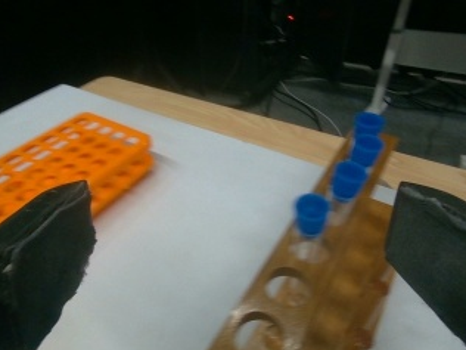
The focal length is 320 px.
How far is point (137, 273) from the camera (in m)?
0.278
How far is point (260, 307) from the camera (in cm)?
15.7
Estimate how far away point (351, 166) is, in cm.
17.1
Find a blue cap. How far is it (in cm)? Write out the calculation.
Location: (311, 203)
Edges: (311, 194), (311, 237)
Size in the image = 237 - 194 = 43 px
Real size ≈ 2.1 cm
Distance from the camera = focal length · real size / size in the image = 320 · 2.1 / 43 = 15.6 cm
